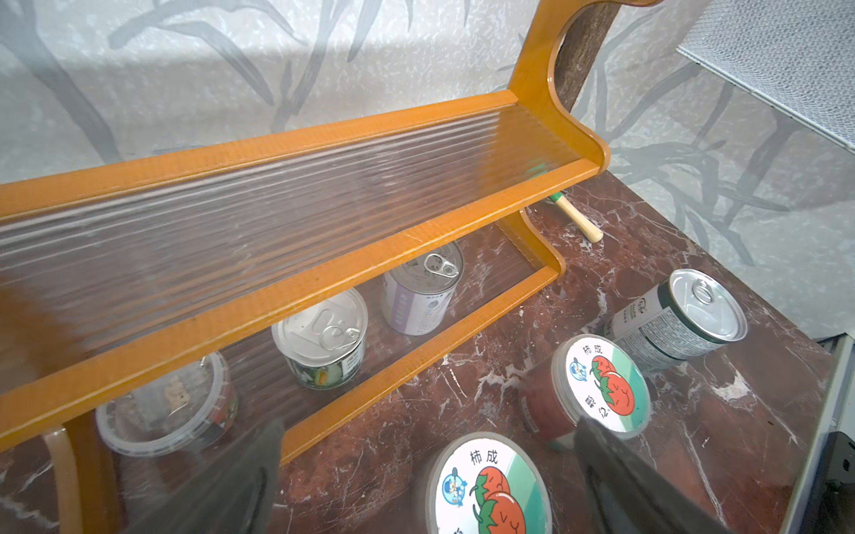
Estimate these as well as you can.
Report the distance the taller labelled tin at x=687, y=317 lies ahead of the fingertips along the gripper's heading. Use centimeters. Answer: 16.4 centimeters
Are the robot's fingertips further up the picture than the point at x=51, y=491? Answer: Yes
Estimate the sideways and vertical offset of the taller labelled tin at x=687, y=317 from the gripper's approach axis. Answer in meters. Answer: Right: 0.242 meters / down: 0.077 meters
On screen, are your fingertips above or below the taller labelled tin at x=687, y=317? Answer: Below
